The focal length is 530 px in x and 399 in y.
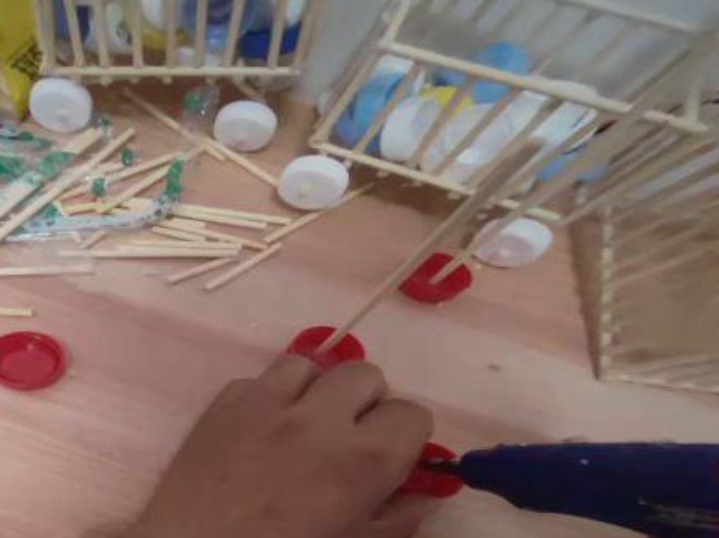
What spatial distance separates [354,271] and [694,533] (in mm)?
189

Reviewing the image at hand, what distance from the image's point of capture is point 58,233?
0.238 meters

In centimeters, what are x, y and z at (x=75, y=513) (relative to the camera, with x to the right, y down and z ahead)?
(-9.4, 11.3, 15.2)

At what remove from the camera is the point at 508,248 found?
32.5 cm

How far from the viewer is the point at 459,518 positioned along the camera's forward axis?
226 mm

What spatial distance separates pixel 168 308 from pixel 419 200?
6.54 inches

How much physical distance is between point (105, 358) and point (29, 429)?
53mm

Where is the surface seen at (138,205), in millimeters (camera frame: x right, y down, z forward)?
(-106, -46, 271)

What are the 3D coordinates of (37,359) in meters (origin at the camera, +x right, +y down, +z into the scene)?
(-0.122, 0.040, 0.184)

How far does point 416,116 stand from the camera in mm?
292

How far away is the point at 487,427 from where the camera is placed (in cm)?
26.1

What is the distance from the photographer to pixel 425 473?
0.213 meters

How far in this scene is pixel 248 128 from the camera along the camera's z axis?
0.314 meters

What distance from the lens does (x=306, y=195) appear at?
296 millimetres

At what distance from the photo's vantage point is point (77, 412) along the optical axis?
18.2 centimetres
